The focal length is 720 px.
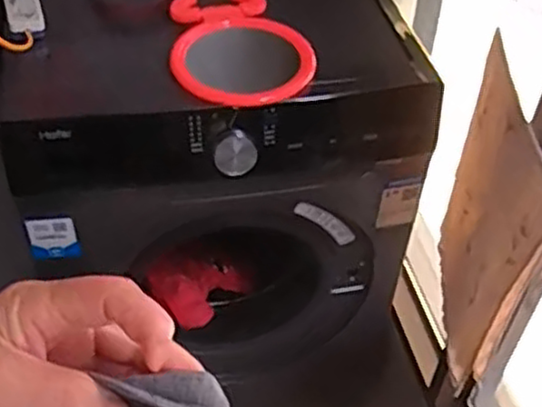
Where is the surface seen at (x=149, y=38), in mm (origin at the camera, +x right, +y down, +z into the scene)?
(-179, -242, 1052)

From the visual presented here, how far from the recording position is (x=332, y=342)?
134.0 centimetres

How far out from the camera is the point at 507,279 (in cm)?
83.6

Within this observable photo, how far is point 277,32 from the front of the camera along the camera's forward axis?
3.343 feet

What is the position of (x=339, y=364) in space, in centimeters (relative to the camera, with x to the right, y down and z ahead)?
(13.0, 30.8, 137.6)

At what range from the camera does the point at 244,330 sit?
127.5 centimetres

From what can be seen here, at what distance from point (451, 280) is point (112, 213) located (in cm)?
48.2

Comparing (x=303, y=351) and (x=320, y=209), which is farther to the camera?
(x=303, y=351)

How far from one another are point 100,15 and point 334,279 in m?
0.58

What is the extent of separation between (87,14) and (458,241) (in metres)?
0.66

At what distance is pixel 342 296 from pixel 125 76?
0.54 metres

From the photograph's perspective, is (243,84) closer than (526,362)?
Yes

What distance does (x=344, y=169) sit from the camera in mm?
1037

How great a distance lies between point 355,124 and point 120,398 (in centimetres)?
73.6

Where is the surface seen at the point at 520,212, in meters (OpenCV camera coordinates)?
(0.275, 0.010, 0.806)

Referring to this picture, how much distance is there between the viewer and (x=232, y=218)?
1.11 m

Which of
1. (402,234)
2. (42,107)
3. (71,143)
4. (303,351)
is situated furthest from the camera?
(303,351)

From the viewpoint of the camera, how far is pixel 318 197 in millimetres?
1080

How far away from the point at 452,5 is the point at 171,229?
2.598 feet

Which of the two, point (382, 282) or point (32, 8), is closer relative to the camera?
point (32, 8)

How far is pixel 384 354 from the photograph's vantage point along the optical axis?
1.36 m

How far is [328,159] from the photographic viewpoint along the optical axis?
3.325ft

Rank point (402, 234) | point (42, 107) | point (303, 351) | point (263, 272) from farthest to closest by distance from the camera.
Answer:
1. point (263, 272)
2. point (303, 351)
3. point (402, 234)
4. point (42, 107)
